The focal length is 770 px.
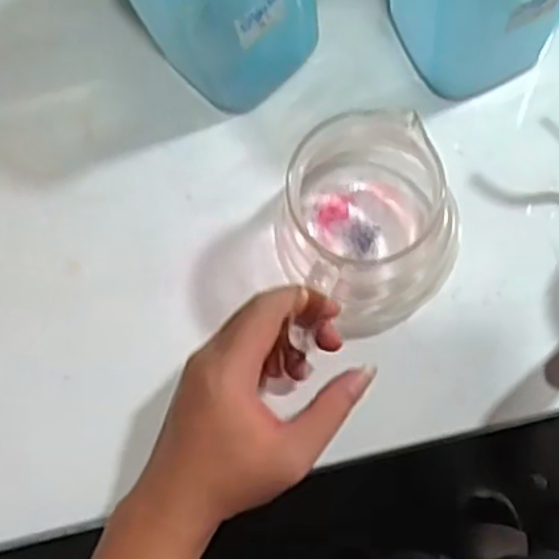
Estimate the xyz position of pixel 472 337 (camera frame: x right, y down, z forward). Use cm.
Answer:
(11.6, 3.5, 44.7)

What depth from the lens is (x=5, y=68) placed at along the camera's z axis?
1.645ft

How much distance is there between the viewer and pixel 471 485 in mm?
1293

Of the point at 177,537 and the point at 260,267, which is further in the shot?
the point at 260,267

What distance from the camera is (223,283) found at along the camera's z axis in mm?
470

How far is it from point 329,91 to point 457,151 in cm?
8.7

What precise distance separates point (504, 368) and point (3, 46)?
35.3 cm

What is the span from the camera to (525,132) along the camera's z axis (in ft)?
1.54

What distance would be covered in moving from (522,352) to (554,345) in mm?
19

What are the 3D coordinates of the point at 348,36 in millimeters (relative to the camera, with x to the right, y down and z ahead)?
(46, -151, 496)

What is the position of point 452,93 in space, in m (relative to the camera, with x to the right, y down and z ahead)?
(0.108, -0.114, 0.474)

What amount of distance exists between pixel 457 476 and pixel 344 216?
94.4 cm

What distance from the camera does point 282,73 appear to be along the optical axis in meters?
0.48

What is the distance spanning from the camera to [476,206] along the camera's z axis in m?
0.46

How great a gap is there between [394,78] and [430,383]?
19.1 cm

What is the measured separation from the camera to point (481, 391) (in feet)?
1.44

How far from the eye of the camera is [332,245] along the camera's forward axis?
1.537ft

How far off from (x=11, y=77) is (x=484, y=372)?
33.2 centimetres

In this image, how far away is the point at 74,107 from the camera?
19.73 inches
